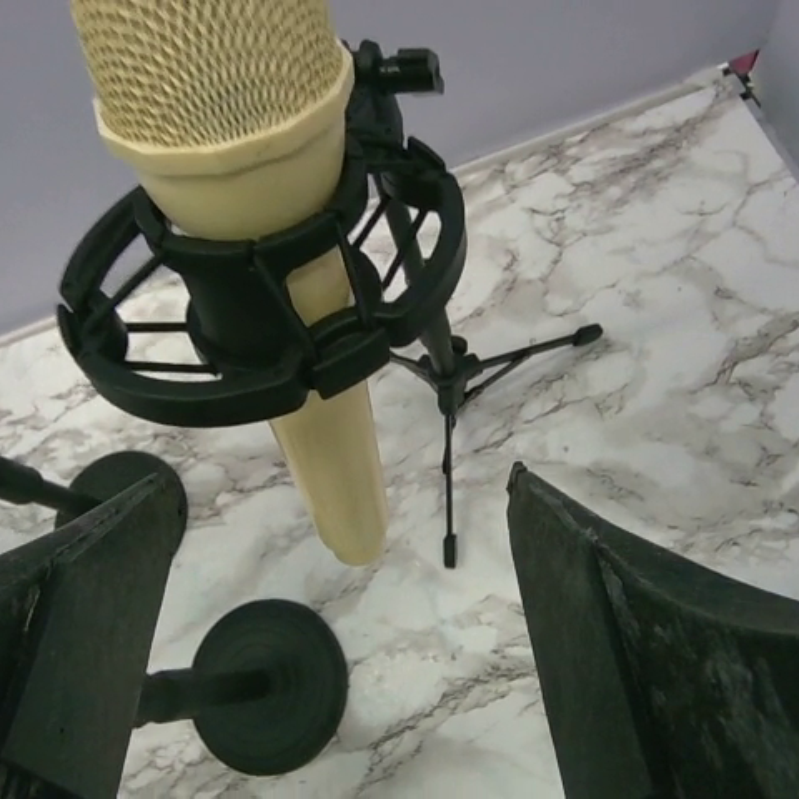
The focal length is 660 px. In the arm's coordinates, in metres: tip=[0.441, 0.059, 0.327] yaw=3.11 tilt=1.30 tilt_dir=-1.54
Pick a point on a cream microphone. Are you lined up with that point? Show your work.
Cream microphone: pixel (220, 100)
Where the gripper would land if lowered vertically: (478, 622)
Offset right in the image ≈ -0.002 m
Offset up in the image ≈ 0.048 m
Image right, in the arm's axes = (cos(yaw), sin(yaw)) = (cos(3.11), sin(3.11)) = (-1.000, 0.032)
Image up, in the arm's axes = (-sin(yaw), cos(yaw)) = (-0.032, -1.000)
Move = offset right · image right + offset up · image up = -0.002 · (-1.000, 0.032) + 0.048 · (-0.032, -1.000) = (0.000, -0.048) m
New position = tip + move = (0.441, 0.059) + (0.000, -0.048) = (0.441, 0.011) m
Length of the move = √(0.000² + (-0.048)²) = 0.048 m
Lined up (within 0.02 m)? 0.048 ≥ 0.02, so no
